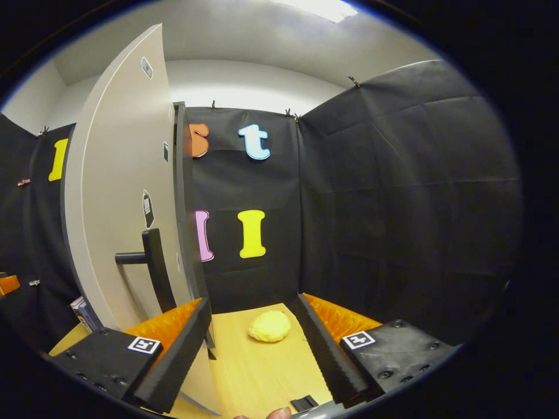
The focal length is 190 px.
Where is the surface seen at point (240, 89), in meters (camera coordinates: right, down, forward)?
(-0.244, -1.039, 1.114)

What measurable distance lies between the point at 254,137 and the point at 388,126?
0.801m

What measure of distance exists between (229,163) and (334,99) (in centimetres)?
75.5

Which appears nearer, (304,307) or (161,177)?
(304,307)

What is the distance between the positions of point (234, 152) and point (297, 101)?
0.835 metres

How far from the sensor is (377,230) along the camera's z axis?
0.736 meters

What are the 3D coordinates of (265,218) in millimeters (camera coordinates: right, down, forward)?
(-86, 63, 1137)

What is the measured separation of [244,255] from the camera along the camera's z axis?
1079 millimetres

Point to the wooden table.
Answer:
(257, 372)

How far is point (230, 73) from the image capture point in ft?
3.559

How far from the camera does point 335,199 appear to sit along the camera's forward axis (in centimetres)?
97.5

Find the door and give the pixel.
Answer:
(117, 192)

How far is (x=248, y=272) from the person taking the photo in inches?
42.98

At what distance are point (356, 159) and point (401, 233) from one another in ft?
1.424

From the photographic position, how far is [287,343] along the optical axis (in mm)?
586

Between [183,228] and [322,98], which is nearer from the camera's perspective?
[183,228]

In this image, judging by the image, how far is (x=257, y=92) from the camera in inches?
46.24

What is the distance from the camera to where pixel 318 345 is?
0.081m

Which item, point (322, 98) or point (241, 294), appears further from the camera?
point (322, 98)
